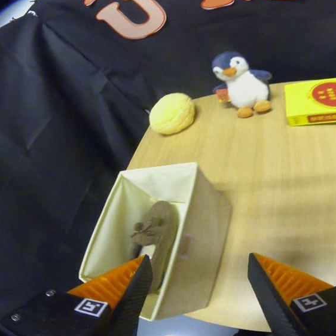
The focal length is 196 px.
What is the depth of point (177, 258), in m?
0.220
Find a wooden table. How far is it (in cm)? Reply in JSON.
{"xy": [310, 189], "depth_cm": 34.5}
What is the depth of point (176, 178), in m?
0.338
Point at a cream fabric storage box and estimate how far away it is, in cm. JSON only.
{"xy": [202, 225], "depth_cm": 28.2}
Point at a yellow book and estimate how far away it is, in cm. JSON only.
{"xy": [332, 100], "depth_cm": 36.2}
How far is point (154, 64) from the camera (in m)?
0.765
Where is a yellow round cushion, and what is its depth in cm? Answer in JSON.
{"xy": [172, 113], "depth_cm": 58.4}
